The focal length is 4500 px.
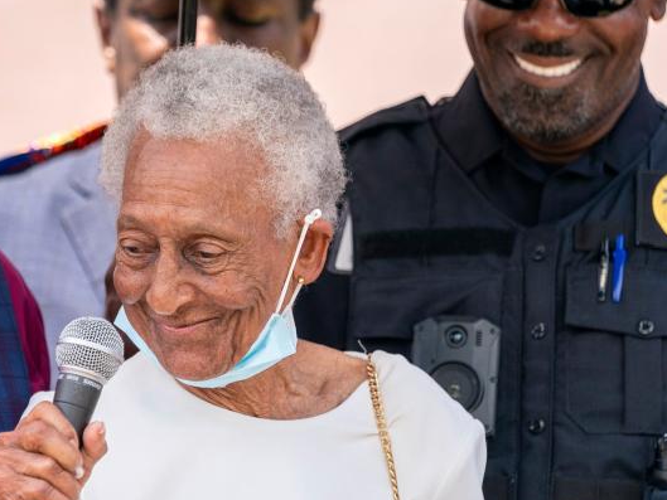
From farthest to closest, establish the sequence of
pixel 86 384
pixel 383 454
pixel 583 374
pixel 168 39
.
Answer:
pixel 168 39, pixel 583 374, pixel 383 454, pixel 86 384

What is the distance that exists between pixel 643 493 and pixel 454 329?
46 cm

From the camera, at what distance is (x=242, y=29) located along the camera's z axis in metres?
10.4

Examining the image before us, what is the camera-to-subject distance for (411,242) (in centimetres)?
831

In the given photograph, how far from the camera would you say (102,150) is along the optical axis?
6.89 meters

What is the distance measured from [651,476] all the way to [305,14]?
3267 mm

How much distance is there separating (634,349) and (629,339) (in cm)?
3

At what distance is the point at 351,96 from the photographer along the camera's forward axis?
40.8 ft

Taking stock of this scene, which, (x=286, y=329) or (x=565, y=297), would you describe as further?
(x=565, y=297)

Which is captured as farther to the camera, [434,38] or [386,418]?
[434,38]

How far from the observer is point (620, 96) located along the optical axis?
8330 mm

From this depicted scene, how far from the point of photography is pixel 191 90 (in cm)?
660

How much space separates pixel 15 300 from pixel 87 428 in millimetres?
2249

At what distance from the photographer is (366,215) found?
8442 millimetres

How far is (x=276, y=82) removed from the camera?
673cm

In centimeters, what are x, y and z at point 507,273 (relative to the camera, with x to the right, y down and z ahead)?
(32, 4, 820)

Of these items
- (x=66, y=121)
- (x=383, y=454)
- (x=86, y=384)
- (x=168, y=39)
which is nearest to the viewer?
(x=86, y=384)

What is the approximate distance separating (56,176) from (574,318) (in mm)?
2097

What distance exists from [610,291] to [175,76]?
162cm

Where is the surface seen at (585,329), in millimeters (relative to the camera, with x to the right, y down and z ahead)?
(451, 142, 8058)

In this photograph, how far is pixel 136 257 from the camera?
21.3ft

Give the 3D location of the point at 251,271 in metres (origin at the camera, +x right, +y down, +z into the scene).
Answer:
(-0.12, 0.03, 6.55)

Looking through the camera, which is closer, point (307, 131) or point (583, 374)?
point (307, 131)
